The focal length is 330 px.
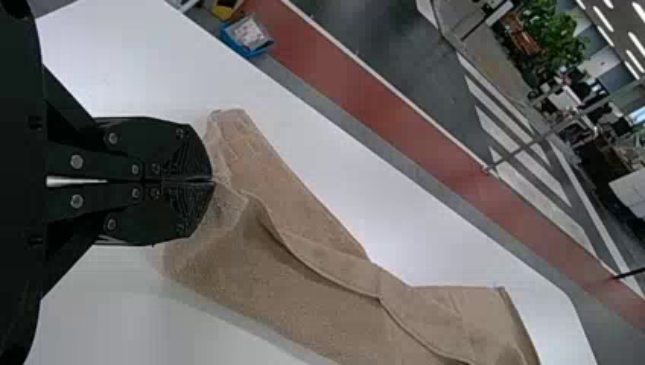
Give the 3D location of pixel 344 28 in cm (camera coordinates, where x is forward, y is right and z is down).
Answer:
(321.2, 21.4, -149.8)

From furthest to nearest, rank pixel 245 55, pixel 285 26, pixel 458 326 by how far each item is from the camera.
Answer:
pixel 285 26 → pixel 245 55 → pixel 458 326

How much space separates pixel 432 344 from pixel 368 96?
2439mm

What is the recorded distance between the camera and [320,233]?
0.443 metres

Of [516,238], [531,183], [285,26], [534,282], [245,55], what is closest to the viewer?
[534,282]

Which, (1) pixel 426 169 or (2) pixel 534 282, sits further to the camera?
(1) pixel 426 169

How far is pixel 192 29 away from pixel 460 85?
494.2cm

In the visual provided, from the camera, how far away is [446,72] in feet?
15.526

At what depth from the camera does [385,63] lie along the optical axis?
11.154 ft

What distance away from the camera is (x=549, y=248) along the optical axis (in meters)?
3.418

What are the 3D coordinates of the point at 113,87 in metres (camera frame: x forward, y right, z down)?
(0.375, -0.240, -0.108)

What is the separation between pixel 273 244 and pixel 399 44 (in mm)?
4179

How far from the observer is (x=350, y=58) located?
9.544 feet

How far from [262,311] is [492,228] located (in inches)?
113.19

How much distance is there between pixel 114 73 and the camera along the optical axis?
1.265 feet

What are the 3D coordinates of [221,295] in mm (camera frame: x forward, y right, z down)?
(334, -103, 117)

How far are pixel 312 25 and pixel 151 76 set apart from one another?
2687mm

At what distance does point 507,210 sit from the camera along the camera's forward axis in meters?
3.254

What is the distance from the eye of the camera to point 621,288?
13.886 ft

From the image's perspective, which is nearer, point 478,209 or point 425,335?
point 425,335

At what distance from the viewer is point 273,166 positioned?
1.472ft

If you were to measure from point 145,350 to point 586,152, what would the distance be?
8726 mm

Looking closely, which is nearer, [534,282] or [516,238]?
[534,282]
